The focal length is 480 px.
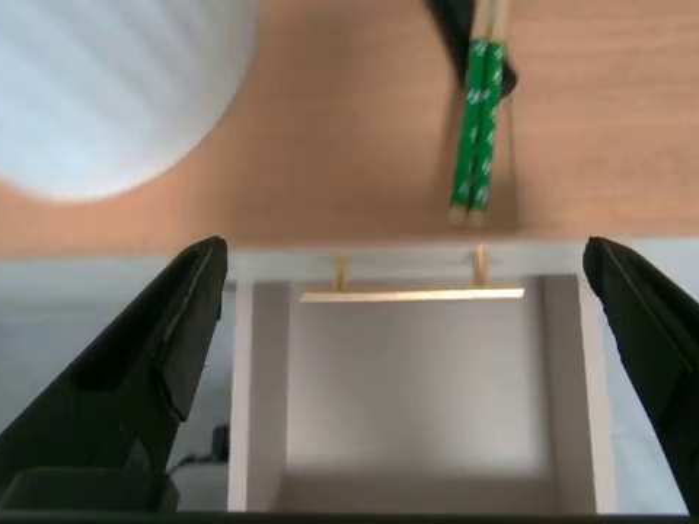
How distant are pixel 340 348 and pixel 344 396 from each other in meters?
0.058

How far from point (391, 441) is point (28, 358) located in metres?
0.871

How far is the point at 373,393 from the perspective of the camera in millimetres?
579

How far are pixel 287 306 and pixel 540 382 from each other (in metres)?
0.316

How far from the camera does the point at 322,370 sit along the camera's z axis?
0.592 m

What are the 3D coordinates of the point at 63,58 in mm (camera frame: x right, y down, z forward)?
(-98, -70, 167)

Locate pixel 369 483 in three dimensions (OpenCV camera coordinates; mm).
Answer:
(24, 263, 562)

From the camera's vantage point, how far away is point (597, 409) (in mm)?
445

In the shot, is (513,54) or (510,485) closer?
(513,54)

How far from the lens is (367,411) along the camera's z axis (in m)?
0.577

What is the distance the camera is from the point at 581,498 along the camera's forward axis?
1.519ft

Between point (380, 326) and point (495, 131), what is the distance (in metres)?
0.404

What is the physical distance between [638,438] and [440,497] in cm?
53.3

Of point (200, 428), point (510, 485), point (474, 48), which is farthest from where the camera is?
point (200, 428)

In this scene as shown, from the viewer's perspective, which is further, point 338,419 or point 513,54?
point 338,419

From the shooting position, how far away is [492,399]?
0.552 metres

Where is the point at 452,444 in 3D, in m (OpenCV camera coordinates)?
(0.121, 0.215, 0.554)

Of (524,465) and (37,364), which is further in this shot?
(37,364)

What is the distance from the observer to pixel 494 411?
0.551 meters

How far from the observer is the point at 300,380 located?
595mm

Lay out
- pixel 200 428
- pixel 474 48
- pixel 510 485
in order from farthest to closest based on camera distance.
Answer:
pixel 200 428
pixel 510 485
pixel 474 48

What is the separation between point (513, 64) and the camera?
0.659ft

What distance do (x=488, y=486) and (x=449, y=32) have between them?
1.653 ft
